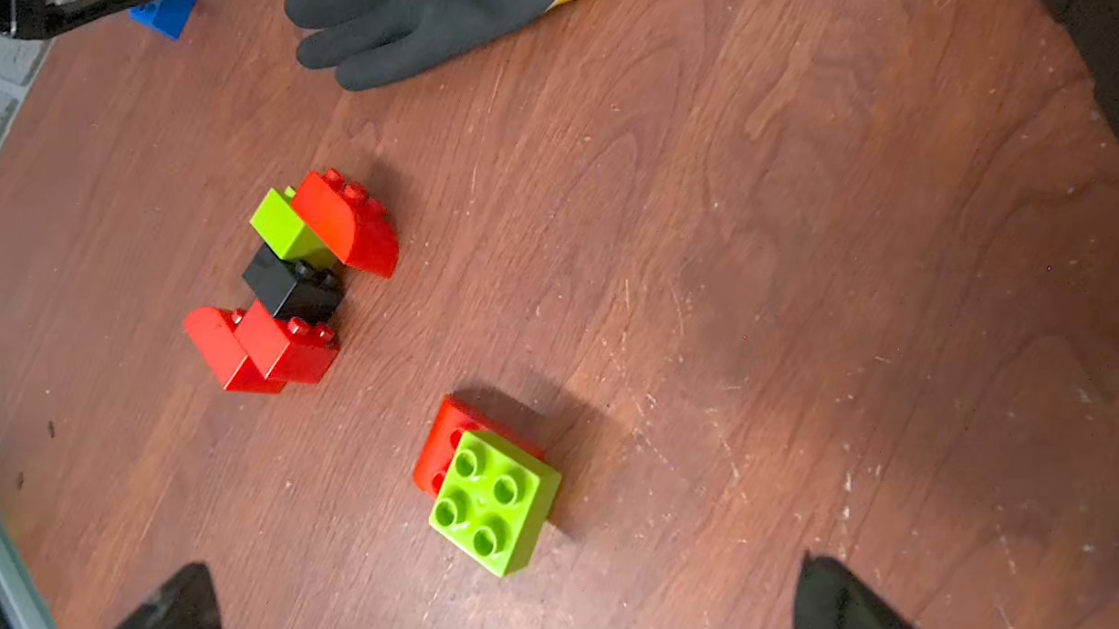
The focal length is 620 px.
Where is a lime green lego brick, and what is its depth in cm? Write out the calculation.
Location: (497, 495)
Endpoints: (443, 483), (543, 523)
Span in pixels = √((543 - 443)² + (523 - 483)²) = 108 px
Physical span ≈ 3.5 cm
Distance = focal length × physical span / span in pixels = 620 × 3.5 / 108 = 20.1 cm
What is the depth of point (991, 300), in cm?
18.2
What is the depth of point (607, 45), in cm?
25.8
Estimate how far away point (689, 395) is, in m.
0.215
